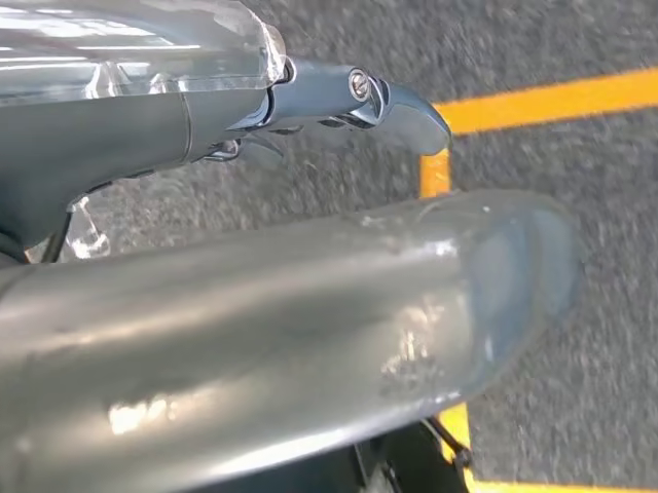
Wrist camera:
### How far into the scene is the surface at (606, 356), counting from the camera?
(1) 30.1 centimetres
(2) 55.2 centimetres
1

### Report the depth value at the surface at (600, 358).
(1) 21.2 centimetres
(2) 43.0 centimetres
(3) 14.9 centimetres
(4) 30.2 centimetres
4

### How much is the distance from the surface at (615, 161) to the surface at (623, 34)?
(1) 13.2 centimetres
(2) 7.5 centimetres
2

